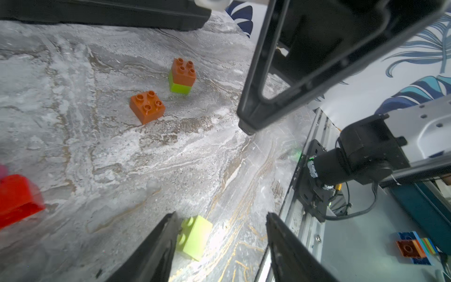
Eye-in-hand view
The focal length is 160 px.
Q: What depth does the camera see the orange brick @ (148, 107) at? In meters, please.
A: about 0.20m
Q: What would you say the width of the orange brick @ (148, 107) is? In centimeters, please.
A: about 3cm
